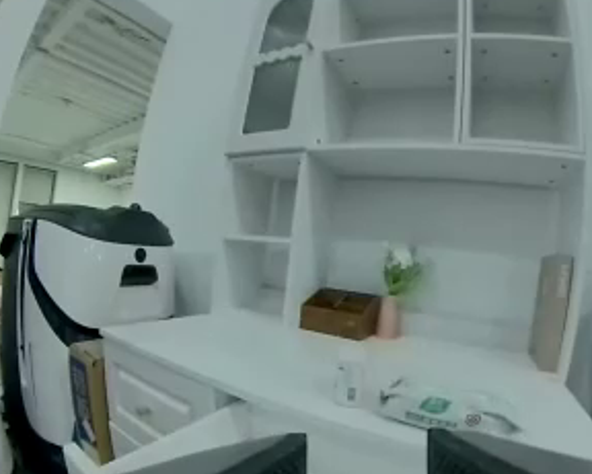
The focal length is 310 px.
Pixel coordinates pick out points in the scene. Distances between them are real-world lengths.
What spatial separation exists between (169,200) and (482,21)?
59.10 inches

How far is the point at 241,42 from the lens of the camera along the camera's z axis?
4.678ft

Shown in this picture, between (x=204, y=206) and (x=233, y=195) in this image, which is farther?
(x=204, y=206)

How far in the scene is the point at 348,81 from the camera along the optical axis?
1.00 metres

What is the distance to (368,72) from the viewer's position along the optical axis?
3.049ft

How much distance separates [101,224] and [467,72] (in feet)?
3.84

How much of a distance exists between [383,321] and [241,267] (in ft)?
1.66

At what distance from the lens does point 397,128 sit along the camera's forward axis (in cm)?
96.6

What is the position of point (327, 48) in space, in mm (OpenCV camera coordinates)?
(72, -557, 865)

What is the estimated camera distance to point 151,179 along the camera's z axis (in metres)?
1.66

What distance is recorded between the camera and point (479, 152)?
0.63 m

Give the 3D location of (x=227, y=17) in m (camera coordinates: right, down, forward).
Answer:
(-0.398, -1.150, 1.528)

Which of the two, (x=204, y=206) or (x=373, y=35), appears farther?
(x=204, y=206)

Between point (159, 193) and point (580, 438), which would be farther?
point (159, 193)

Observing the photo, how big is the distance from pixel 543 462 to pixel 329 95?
1.01 m

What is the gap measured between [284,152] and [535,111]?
0.76 m

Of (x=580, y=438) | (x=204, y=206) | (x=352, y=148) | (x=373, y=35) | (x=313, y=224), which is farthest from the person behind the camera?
(x=204, y=206)

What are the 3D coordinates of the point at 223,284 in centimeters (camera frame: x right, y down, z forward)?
(-23.4, 14.6, 99.3)

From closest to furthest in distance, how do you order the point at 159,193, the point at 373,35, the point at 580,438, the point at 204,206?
the point at 580,438
the point at 373,35
the point at 204,206
the point at 159,193

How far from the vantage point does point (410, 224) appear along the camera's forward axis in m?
0.91

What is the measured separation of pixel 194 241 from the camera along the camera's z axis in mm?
1421

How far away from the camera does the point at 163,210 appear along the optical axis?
1569mm

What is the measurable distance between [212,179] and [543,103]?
1279 millimetres
